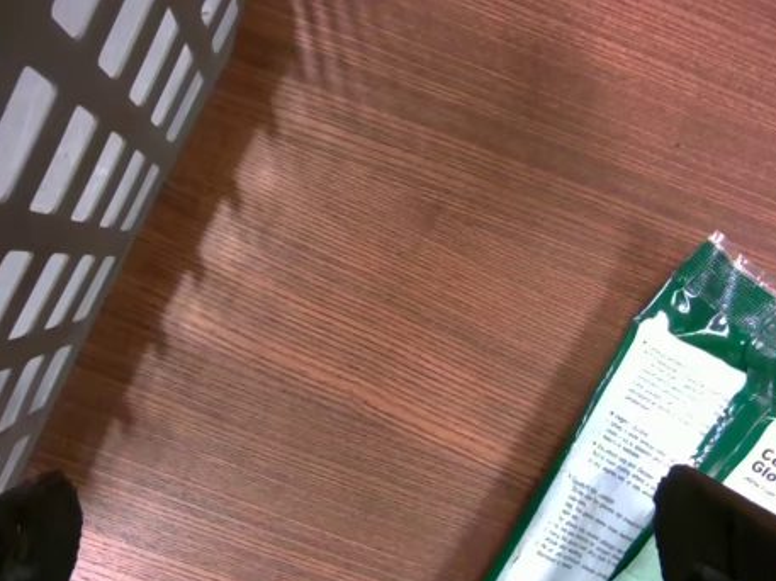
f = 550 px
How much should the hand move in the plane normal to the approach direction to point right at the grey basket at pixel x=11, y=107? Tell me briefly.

0.066 m left and 0.060 m up.

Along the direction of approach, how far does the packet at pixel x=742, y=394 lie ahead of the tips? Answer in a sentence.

It's 0.131 m.

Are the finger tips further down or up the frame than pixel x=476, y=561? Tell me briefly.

The finger tips are further up in the frame.

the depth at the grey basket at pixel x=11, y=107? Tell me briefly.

Approximately 0.102 m.

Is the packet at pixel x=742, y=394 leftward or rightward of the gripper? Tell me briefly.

Right, I think.

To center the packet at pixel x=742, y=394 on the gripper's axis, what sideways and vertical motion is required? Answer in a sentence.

Move the gripper 0.167 m right and 0.071 m down.

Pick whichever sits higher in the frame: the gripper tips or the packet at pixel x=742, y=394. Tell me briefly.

The packet at pixel x=742, y=394 is higher in the frame.

